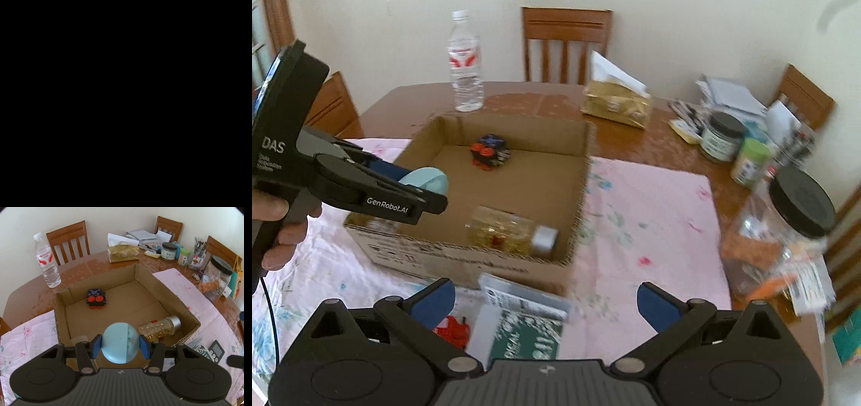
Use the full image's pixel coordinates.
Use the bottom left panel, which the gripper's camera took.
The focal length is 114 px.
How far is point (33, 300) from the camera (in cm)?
34.7
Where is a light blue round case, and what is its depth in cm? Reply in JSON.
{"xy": [117, 342], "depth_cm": 13.3}
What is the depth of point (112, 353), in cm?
12.9
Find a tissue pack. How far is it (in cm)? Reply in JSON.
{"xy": [123, 251], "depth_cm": 42.6}
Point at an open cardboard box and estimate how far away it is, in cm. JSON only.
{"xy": [152, 279], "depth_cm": 27.7}
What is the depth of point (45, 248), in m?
0.27
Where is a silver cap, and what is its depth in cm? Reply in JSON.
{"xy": [175, 324], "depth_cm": 20.6}
